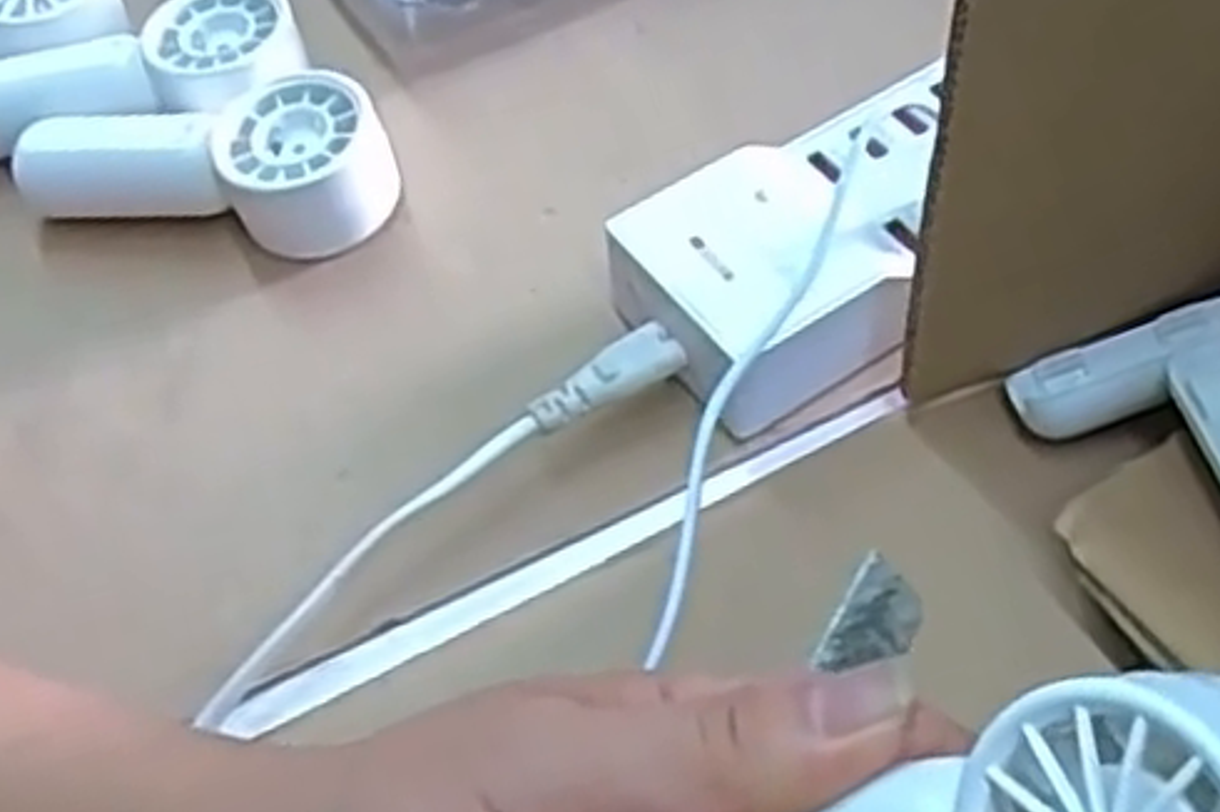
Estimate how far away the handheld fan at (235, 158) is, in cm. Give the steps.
Opposite edges: (42, 218), (394, 151)
True size ≈ 10.7 cm
Size in pixels = √((394 - 42)² + (218 - 151)²) = 358 px
Focal length ≈ 1530 px
Distance = focal length · true size / size in pixels = 1530 · 10.7 / 358 = 45.7 cm
